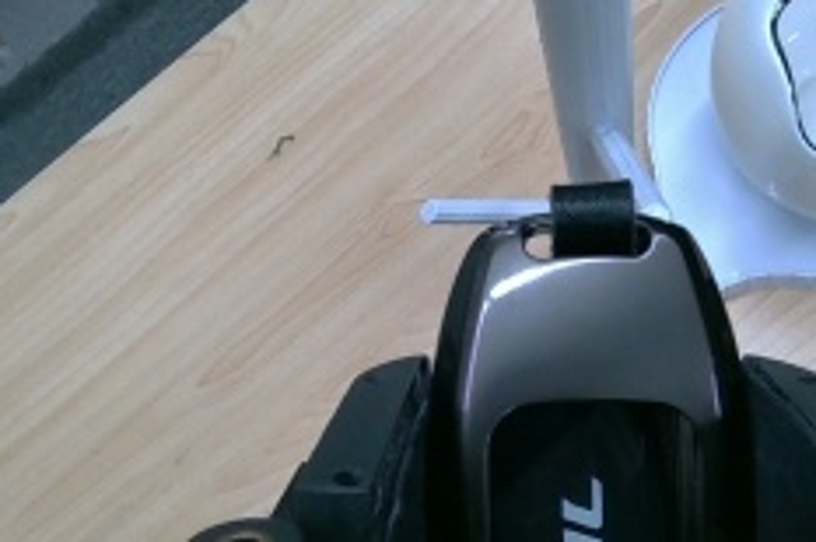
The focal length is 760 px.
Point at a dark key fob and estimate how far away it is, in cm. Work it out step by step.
Pixel: (586, 438)
Endpoints: (429, 487), (747, 487)
Apparent size = 747 - 429 = 318 px
Physical size: about 4.0 cm
Depth = focal length * physical size / apparent size = 760 * 4.0 / 318 = 9.6 cm
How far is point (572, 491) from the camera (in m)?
0.095
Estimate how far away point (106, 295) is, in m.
0.422
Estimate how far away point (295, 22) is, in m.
0.451
